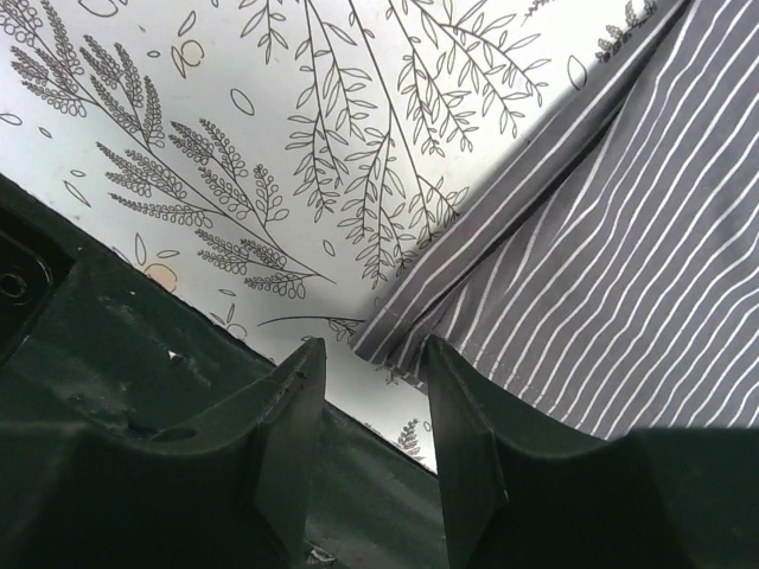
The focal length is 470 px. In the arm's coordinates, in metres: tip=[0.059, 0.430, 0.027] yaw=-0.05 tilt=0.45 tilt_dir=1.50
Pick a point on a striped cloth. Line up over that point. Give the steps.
Striped cloth: pixel (610, 308)
Spot straight below the gripper: (375, 343)
Offset right in the image ≈ 0.079 m
Offset up in the image ≈ 0.009 m
Image right, in the arm's axes = (cos(yaw), sin(yaw)) = (cos(-0.05), sin(-0.05)) = (0.999, -0.050)
Image up, in the arm's axes = (-sin(yaw), cos(yaw)) = (0.050, 0.999)
Move = offset right × image right + offset up × image up = 0.079 × (0.999, -0.050) + 0.009 × (0.050, 0.999) = (0.079, 0.005) m
New position = tip + move = (0.059, 0.430) + (0.079, 0.005) = (0.138, 0.435) m
Length of the move = √(0.079² + 0.005²) = 0.079 m
Lined up to begin with (within 0.02 m)? 0.079 ≥ 0.02, so no
